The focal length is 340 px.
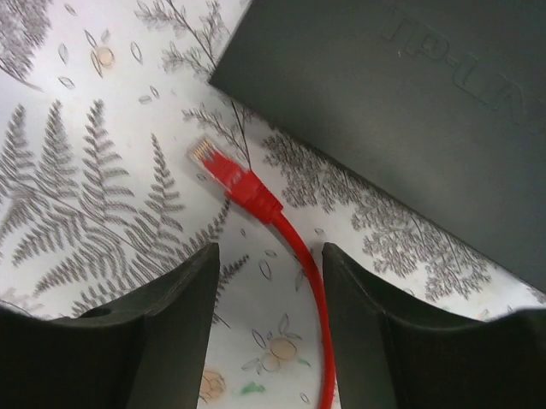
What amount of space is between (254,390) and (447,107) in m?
0.153

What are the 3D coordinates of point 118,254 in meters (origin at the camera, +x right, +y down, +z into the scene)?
(-0.074, 0.024, 0.160)

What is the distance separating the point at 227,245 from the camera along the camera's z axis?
0.155m

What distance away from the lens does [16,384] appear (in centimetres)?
3.8

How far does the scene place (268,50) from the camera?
0.116 m

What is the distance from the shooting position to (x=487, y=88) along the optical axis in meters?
0.113

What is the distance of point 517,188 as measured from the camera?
0.387 feet

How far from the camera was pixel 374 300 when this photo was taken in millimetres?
84

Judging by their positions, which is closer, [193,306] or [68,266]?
[193,306]

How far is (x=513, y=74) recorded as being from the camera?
11.2cm

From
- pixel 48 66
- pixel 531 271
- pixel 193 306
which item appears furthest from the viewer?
pixel 48 66

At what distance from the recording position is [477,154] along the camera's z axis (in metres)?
0.117

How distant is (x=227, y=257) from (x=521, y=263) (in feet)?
0.387

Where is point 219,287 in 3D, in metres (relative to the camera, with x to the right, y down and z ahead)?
(-0.025, 0.039, 0.159)

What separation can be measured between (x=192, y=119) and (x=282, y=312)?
3.85 inches

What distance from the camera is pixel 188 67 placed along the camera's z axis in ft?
0.473

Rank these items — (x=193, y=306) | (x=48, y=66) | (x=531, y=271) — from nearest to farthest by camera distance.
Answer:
(x=193, y=306) → (x=531, y=271) → (x=48, y=66)

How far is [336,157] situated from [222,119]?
2.20 inches

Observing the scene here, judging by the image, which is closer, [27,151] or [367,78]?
[367,78]

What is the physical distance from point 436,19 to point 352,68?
0.102ft

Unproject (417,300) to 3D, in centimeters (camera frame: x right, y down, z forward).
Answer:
(3.7, 2.4, 8.5)

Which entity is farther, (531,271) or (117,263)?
(117,263)
